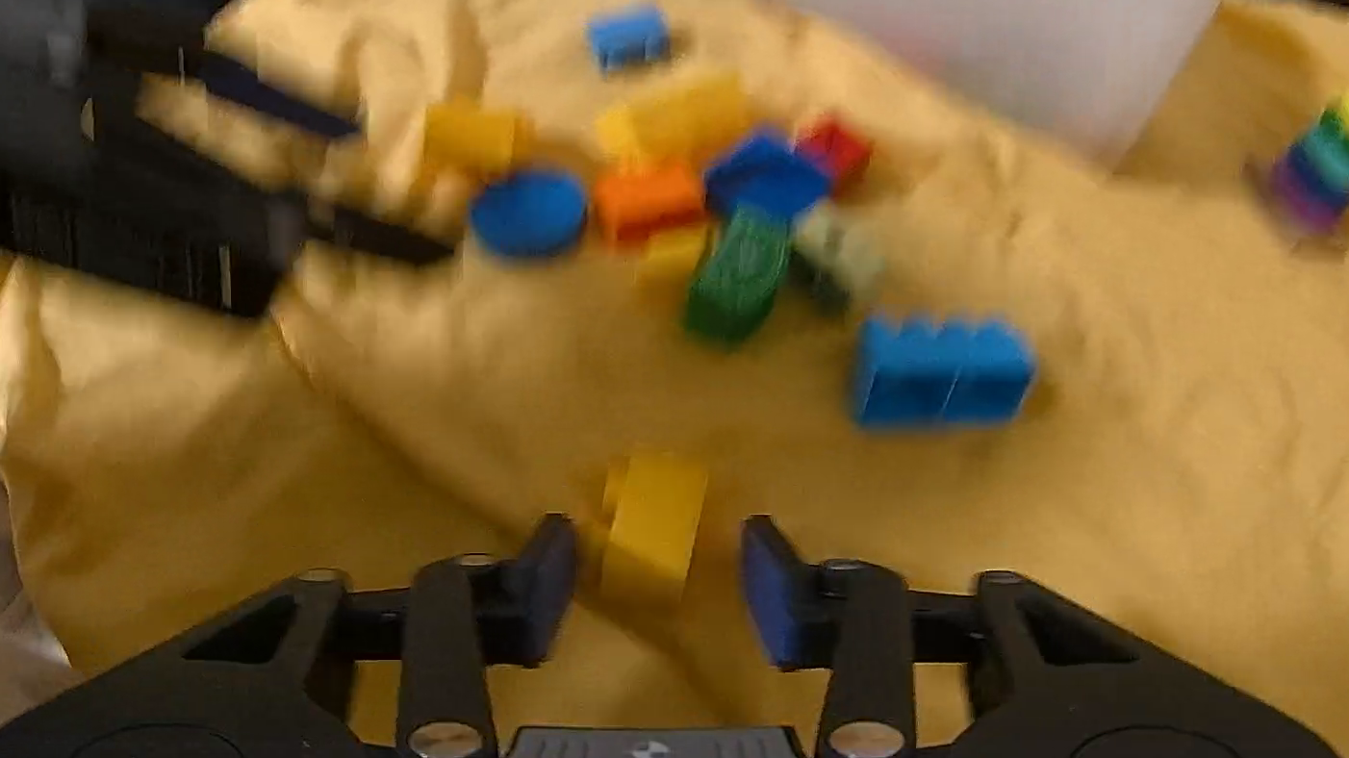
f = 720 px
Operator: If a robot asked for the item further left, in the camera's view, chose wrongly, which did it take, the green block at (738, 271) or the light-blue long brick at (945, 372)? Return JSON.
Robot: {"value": "the light-blue long brick"}
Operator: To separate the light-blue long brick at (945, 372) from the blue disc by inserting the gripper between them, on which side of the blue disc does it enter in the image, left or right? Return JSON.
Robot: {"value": "right"}
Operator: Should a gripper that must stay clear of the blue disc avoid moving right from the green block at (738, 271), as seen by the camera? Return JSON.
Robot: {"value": "no"}
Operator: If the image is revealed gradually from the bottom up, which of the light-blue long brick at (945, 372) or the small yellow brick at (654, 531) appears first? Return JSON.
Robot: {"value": "the small yellow brick"}
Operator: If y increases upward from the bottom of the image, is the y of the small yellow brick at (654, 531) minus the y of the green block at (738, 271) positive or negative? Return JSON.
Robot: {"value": "negative"}
